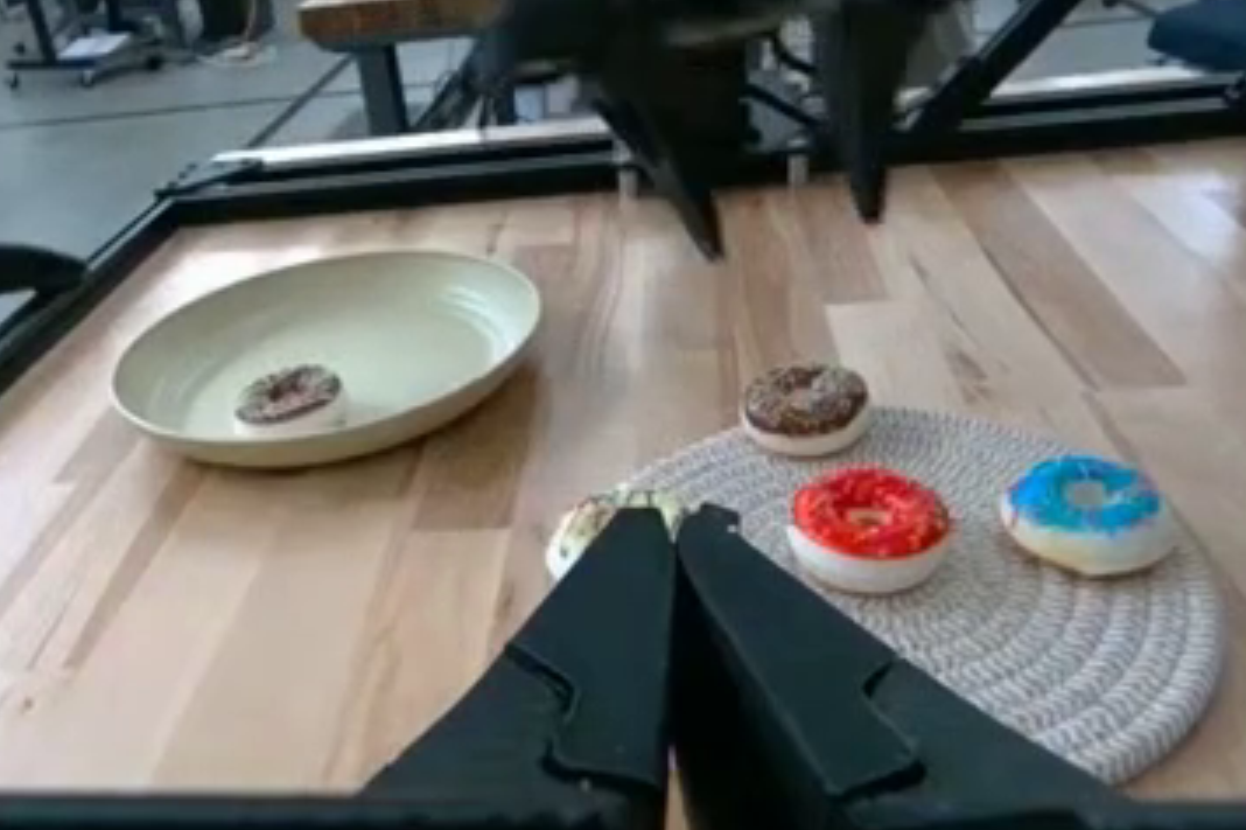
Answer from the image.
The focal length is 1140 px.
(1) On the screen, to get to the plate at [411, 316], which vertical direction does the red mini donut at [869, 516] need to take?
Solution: Up
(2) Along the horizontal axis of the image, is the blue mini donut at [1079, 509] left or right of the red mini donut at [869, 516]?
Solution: Right
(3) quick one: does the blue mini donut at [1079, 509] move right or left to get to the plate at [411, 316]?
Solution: Left
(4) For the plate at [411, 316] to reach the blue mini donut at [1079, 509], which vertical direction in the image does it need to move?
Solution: Down
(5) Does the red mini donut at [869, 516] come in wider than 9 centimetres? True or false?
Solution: False
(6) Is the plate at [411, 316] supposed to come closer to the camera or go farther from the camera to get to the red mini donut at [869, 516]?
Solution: Closer
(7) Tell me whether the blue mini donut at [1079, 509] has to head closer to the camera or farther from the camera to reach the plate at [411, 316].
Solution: Farther
